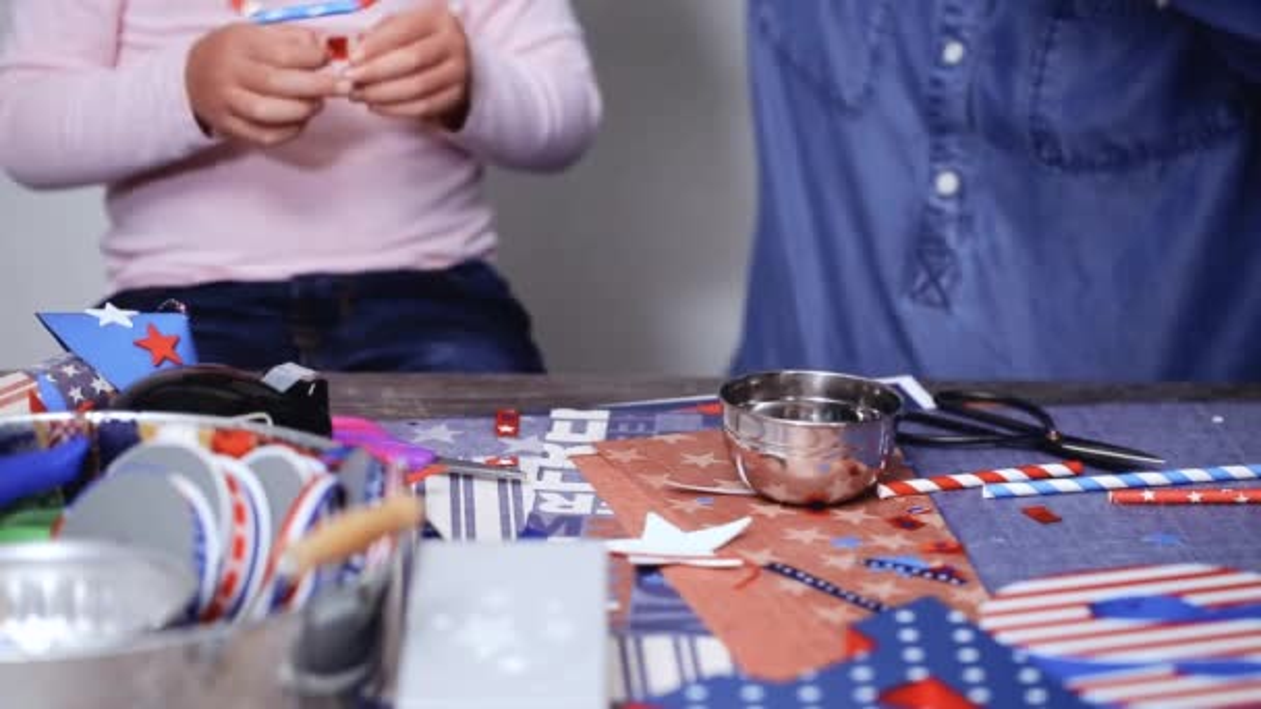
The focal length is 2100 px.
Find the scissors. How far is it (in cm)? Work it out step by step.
Position in the image: (1011, 430)
Edge pixels: (905, 413), (1164, 461)
Size in pixels = sqrt((1164 - 905)**2 + (461 - 413)**2) = 263 px
Physical size ~ 16.3 cm
Distance = focal length * physical size / size in pixels = 2100 * 16.3 / 263 = 130.2 cm
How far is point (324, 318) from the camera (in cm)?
156.9
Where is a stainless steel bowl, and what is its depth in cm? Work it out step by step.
Position in the image: (809, 434)
Edge pixels: (724, 428), (892, 438)
Size in pixels = sqrt((892 - 724)**2 + (438 - 428)**2) = 168 px
Physical size ~ 9.3 cm
Distance = focal length * physical size / size in pixels = 2100 * 9.3 / 168 = 116.2 cm
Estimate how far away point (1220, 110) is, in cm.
170.6
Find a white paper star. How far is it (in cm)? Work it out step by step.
Position in the image: (677, 540)
Edge pixels: (608, 546), (747, 527)
Size in pixels = sqrt((747 - 608)**2 + (546 - 527)**2) = 140 px
Physical size ~ 7.4 cm
Distance = focal length * physical size / size in pixels = 2100 * 7.4 / 140 = 111.0 cm
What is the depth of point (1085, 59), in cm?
173.8
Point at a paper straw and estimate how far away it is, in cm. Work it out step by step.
Position in the image: (977, 479)
Edge pixels: (876, 492), (1081, 465)
Size in pixels = sqrt((1081 - 876)**2 + (492 - 465)**2) = 207 px
Physical size ~ 11.8 cm
Distance = focal length * physical size / size in pixels = 2100 * 11.8 / 207 = 119.7 cm
